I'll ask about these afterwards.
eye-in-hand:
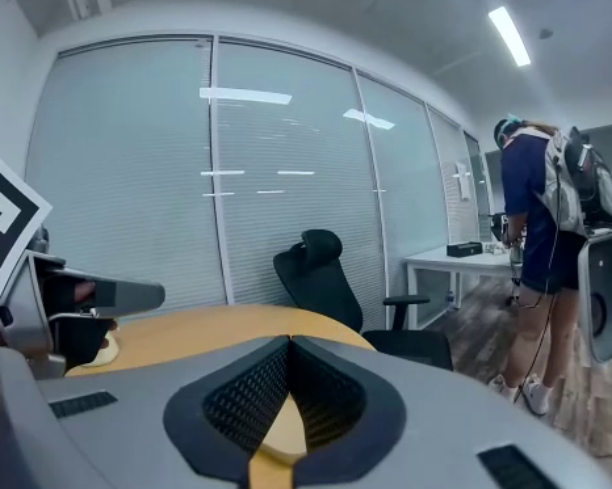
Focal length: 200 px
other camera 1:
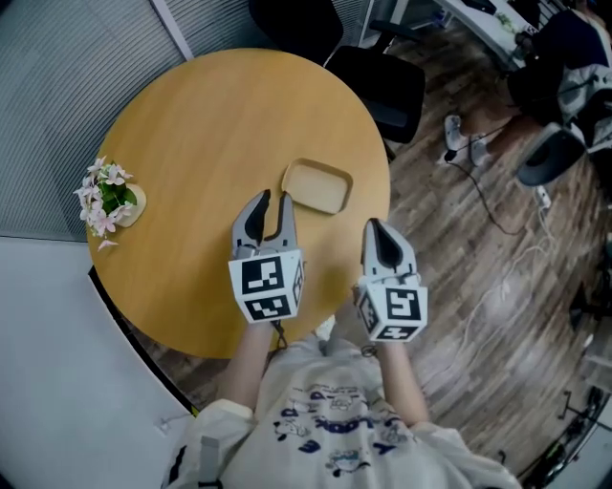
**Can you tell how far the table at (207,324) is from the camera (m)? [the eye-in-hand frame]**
0.66 m.

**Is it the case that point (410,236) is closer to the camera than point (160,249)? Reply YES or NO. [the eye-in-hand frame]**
NO.

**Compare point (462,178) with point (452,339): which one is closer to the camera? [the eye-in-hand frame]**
Point (452,339).

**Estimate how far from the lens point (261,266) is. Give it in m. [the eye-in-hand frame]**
1.03 m.

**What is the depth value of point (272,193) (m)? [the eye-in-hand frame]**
1.05 m.

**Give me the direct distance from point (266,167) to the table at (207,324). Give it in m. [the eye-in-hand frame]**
0.83 m.

